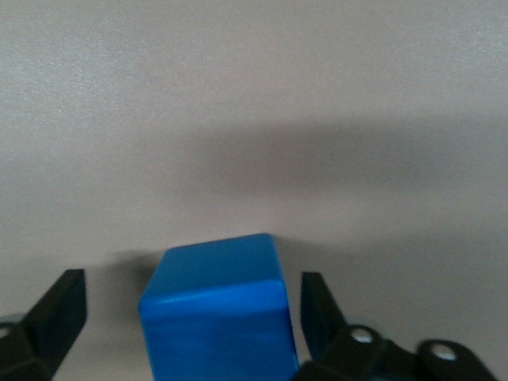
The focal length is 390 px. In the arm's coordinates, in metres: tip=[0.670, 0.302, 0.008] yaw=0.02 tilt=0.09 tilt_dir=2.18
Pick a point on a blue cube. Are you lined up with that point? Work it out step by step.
Blue cube: at (213, 306)
Going straight down, the gripper lands at: (197, 283)
Gap right in the image ≈ 0.009 m
Gap up in the image ≈ 0.008 m (measured in the arm's xy plane; from this camera angle, the point appears below the landing spot)
Image right, in the arm's axes = (cos(yaw), sin(yaw)) = (cos(0.02), sin(0.02)) = (1.000, 0.020)
Image up, in the arm's axes = (-sin(yaw), cos(yaw)) = (-0.020, 1.000)
Move = gap right * image right + gap up * image up = 0.009 * (1.000, 0.020) + 0.008 * (-0.020, 1.000) = (0.009, 0.008) m
Goal = tip + move = (0.670, 0.302) + (0.009, 0.008) = (0.679, 0.310) m
Length of the move = sqrt(0.009^2 + 0.008^2) = 0.012 m
Lined up (within 0.02 m)? 0.012 < 0.02, so yes
